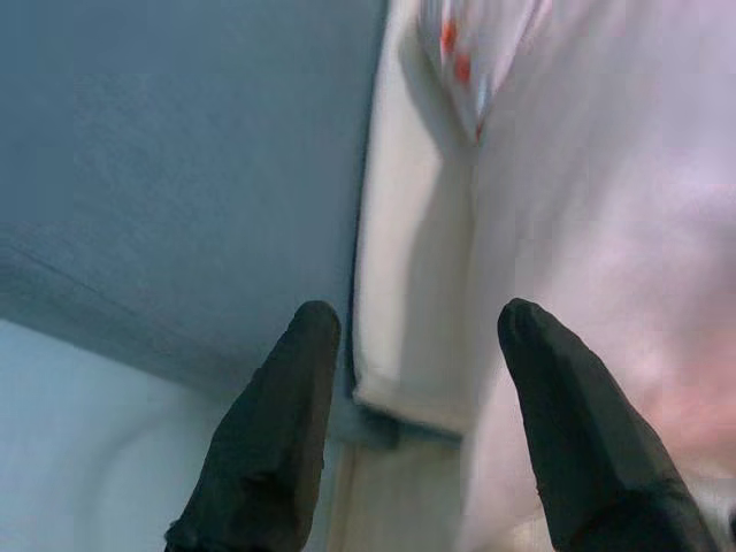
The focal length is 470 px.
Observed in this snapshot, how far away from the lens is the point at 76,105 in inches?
8.56

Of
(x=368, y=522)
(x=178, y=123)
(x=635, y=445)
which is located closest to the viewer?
(x=635, y=445)

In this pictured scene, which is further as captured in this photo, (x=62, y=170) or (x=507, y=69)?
(x=507, y=69)

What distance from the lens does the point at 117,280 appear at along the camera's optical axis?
0.242 metres

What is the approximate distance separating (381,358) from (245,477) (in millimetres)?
373

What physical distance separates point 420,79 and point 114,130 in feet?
1.299

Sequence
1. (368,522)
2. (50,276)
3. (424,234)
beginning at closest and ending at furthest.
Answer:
(50,276) < (424,234) < (368,522)

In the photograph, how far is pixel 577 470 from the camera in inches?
2.75

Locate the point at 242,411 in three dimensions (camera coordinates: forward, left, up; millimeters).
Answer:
(71, 20, -21)

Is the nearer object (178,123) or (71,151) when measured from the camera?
(71,151)

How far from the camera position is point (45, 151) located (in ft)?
0.675

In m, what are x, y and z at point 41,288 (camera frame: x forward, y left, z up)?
(0.209, 0.148, -0.006)

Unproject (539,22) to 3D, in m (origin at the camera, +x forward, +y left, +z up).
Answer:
(0.372, -0.134, 0.201)

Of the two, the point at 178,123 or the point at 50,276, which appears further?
the point at 178,123

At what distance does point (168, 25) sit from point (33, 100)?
0.098 metres

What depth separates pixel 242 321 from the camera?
334 millimetres

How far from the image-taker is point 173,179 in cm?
27.1

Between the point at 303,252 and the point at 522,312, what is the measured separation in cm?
32.5

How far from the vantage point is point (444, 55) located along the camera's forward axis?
511 mm

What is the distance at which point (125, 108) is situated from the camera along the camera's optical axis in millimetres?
242

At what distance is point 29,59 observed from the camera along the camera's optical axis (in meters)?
0.199

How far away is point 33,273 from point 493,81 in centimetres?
38.2

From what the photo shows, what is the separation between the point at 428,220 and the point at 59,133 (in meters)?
0.335
